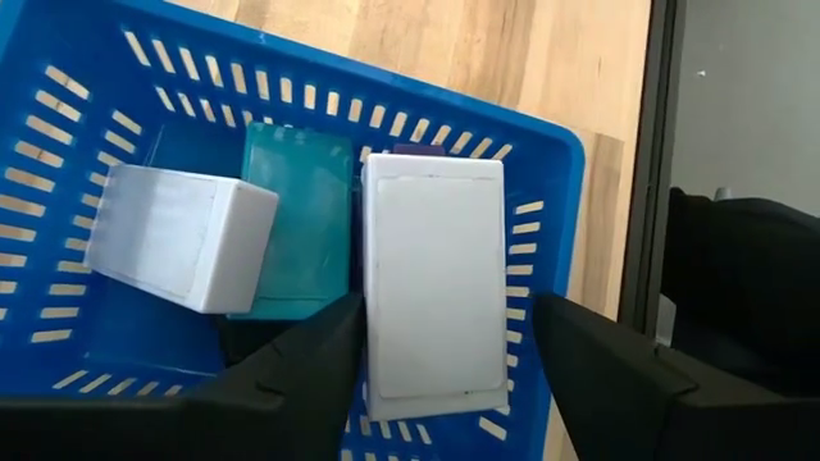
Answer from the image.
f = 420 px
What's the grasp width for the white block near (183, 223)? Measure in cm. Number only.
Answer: 3
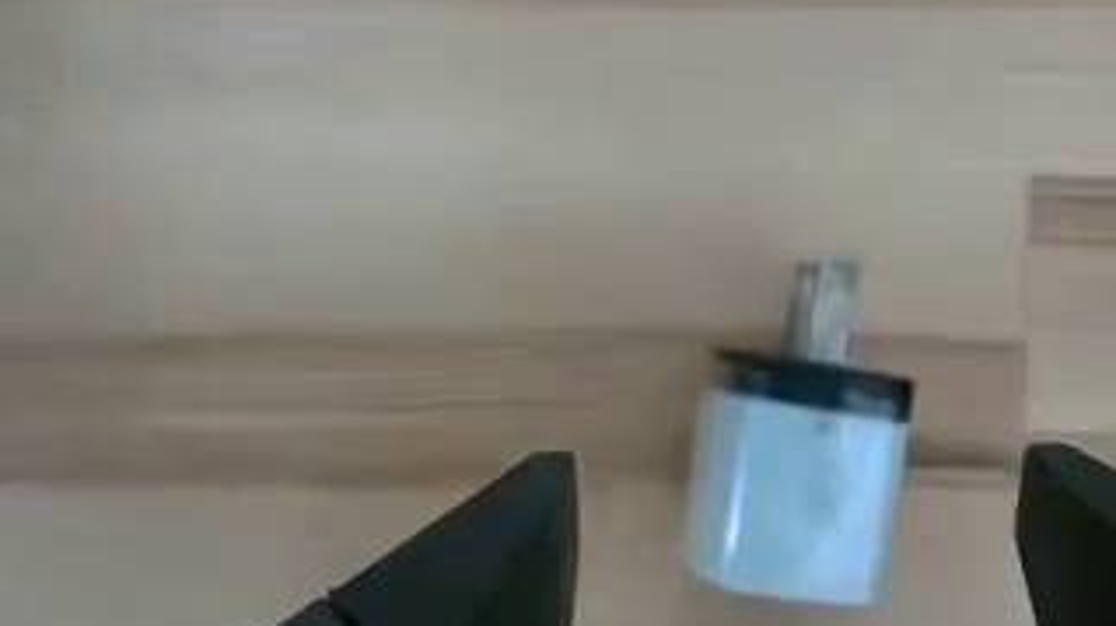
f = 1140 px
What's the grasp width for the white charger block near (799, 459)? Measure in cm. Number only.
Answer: 3
